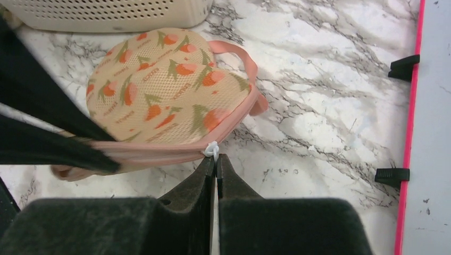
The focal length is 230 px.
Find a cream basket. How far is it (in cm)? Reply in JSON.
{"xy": [85, 16], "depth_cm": 34.9}
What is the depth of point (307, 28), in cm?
36.2
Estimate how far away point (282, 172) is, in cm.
28.3
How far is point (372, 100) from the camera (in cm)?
30.9
